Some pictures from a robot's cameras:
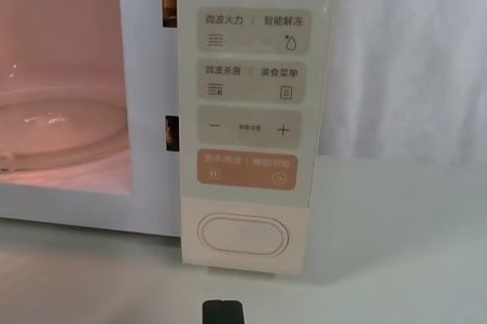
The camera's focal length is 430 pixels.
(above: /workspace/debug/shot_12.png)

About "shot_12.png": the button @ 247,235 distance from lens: 26.9 cm
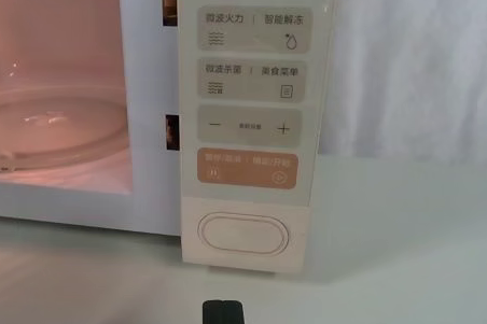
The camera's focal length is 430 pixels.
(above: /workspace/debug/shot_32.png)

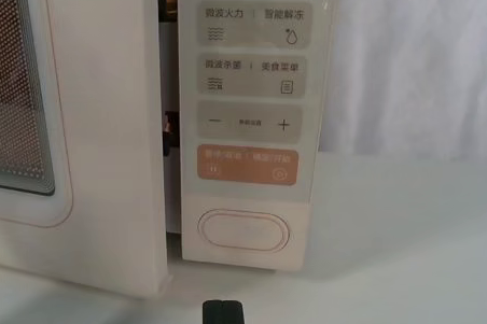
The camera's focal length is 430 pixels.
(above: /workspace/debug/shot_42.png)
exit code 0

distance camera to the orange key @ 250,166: 24.8 cm
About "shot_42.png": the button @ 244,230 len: 5.7 cm
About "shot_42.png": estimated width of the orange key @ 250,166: 2.2 cm
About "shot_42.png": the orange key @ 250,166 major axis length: 5.8 cm
